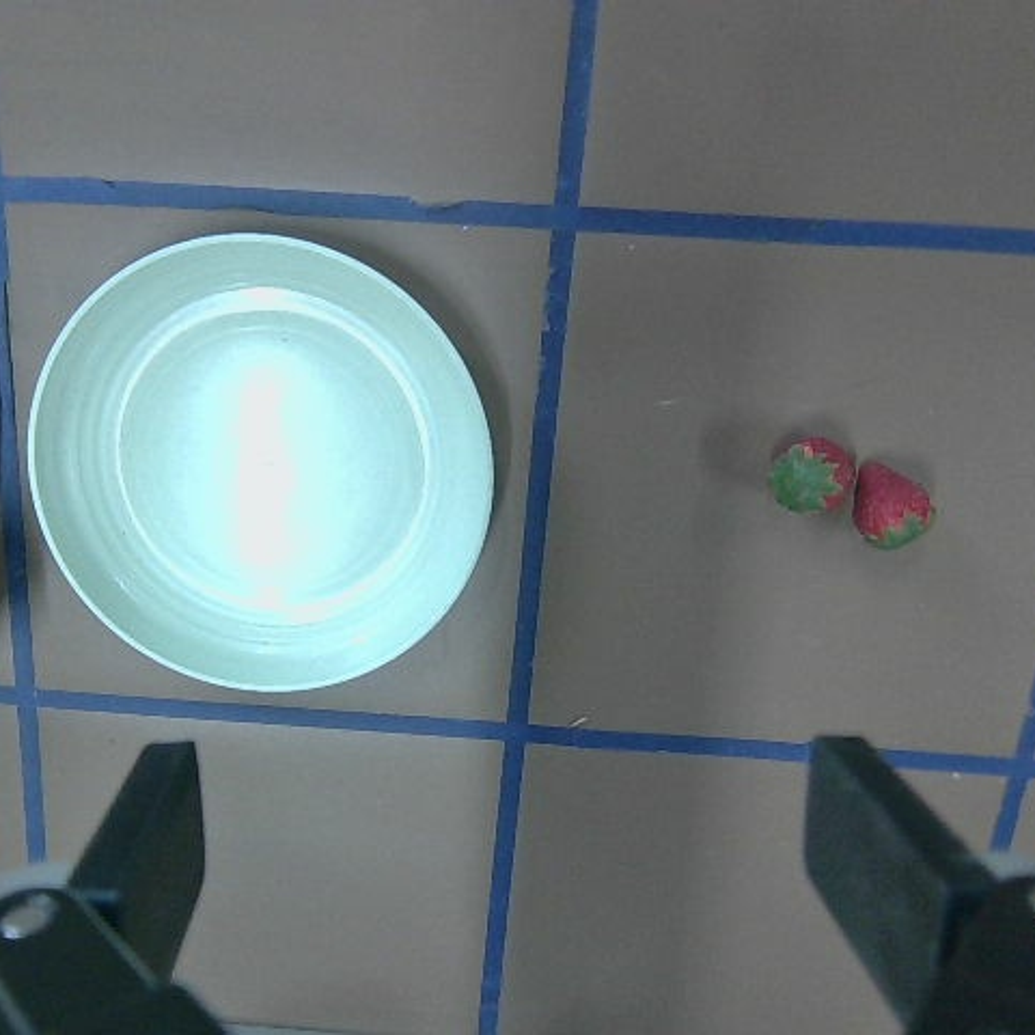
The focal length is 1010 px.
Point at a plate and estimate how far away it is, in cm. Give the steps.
Location: (261, 453)
Edge pixels: (29, 462), (490, 462)
Size in pixels = 490 − 29 = 461 px
Real size ≈ 19.4 cm
Depth = focal length × real size / size in pixels = 1010 × 19.4 / 461 = 42.5 cm
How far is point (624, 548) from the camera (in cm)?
45.1
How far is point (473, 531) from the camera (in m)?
0.428
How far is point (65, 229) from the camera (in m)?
0.421
